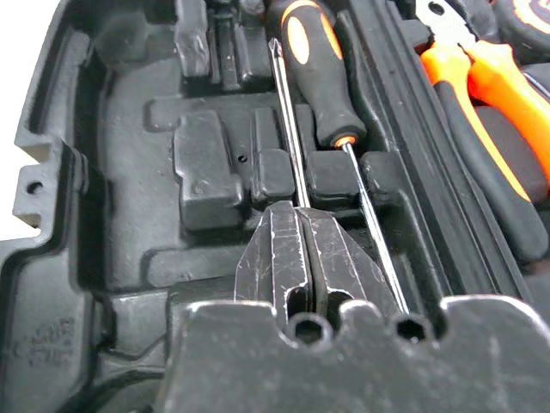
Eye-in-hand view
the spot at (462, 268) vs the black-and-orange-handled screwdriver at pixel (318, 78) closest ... The spot at (462, 268).
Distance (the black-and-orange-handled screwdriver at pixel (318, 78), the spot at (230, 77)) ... 41 mm.
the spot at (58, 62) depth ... 137 mm.
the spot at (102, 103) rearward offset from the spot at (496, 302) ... 100 mm.
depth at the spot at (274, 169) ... 122 mm.
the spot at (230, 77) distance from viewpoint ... 156 mm.
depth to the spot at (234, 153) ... 133 mm.
